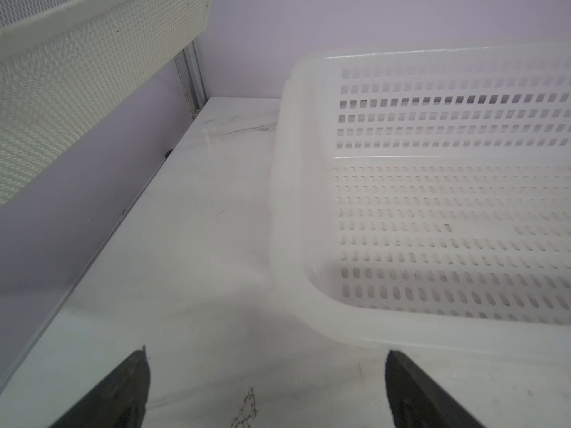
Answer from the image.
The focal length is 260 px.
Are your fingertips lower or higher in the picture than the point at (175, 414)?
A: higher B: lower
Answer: A
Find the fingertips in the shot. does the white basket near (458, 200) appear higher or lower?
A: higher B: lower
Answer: A
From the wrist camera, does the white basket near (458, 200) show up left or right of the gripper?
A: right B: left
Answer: A
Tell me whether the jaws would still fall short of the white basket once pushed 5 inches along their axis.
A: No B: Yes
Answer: B
